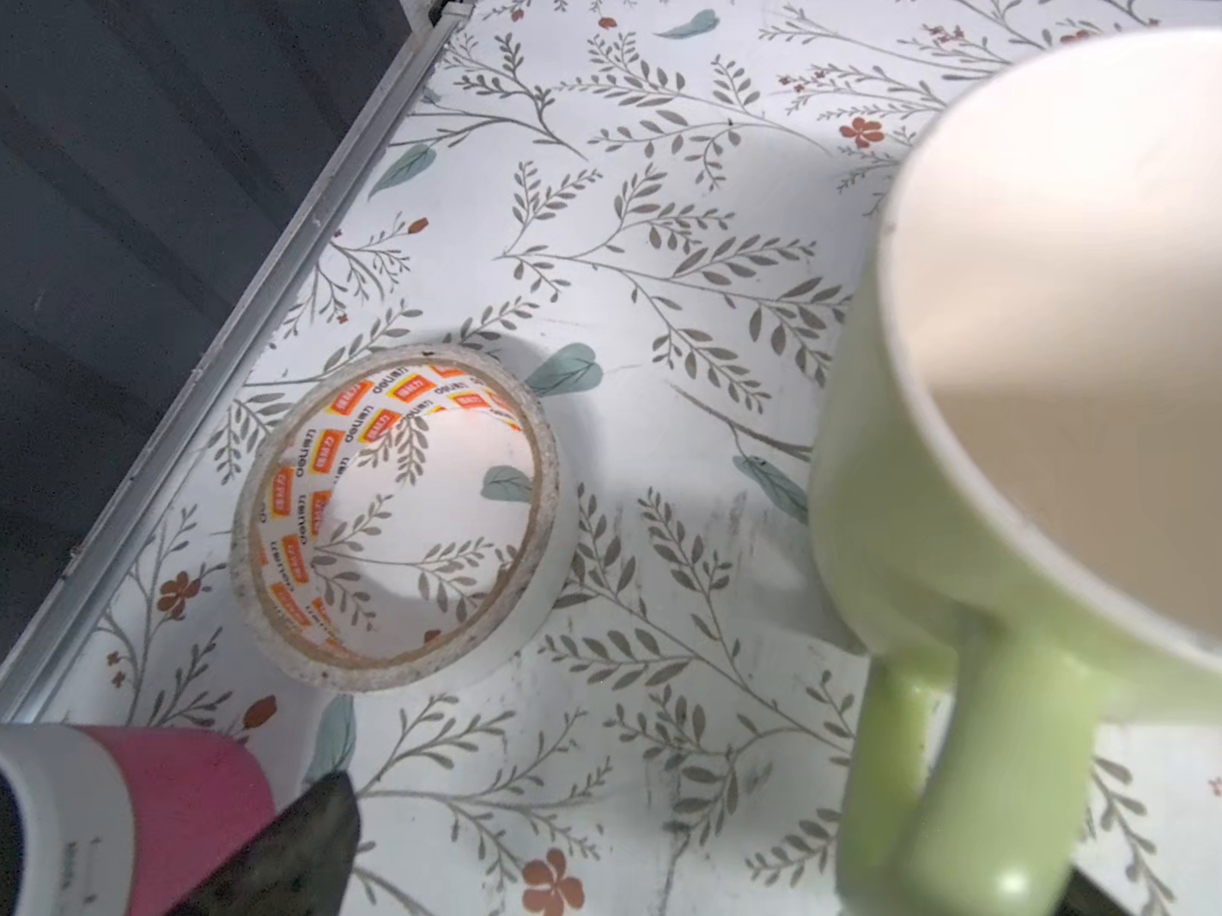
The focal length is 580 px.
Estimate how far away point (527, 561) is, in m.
0.142
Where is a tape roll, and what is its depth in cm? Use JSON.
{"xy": [398, 515], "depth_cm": 17.7}
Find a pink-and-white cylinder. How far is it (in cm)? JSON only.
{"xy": [85, 841], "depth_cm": 10.4}
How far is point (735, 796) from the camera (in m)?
0.141
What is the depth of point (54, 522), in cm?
22.9
